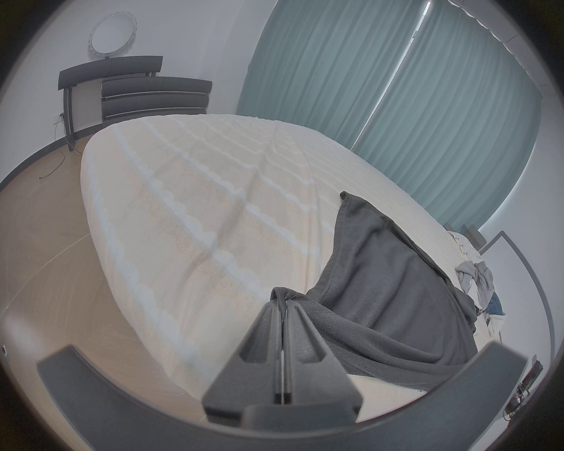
Please determine how far apart pixel x=317, y=175 and pixel x=349, y=158 are. (in cm) Write numbers in words. Answer: Fifty-eight centimetres.
Which is at a greater distance from the camera, pixel x=374, y=129 or pixel x=212, y=295? Answer: Pixel x=374, y=129.
Which is nearer to us in this shot, pixel x=349, y=158 or pixel x=144, y=181? Answer: Pixel x=144, y=181.
What's the depth of pixel x=265, y=283 in this frame? (in cm) Write numbers in words. Answer: Fourteen centimetres.
